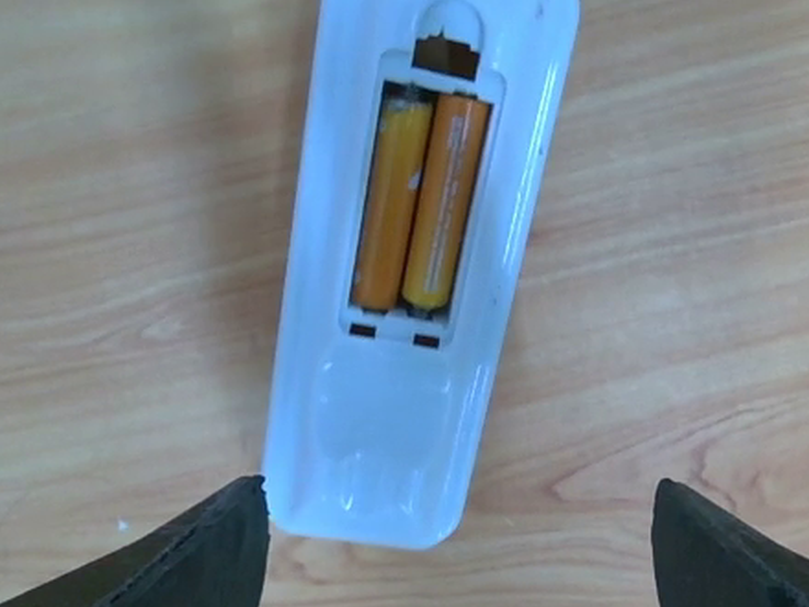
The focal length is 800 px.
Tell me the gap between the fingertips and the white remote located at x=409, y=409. 3.1 cm
